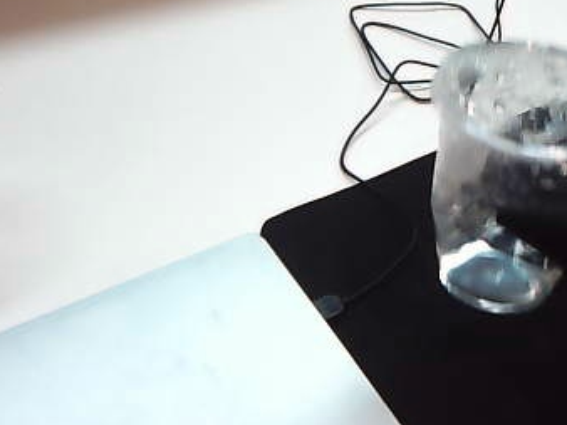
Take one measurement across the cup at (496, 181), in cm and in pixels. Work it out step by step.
Real size ≈ 14.2 cm
Opposite edges: (445, 286), (563, 49)
Size in pixels = sqrt((563 - 445)^2 + (286 - 49)^2) = 265 px
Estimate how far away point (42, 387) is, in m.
0.38
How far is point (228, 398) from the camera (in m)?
0.40
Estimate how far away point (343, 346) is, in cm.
44.8
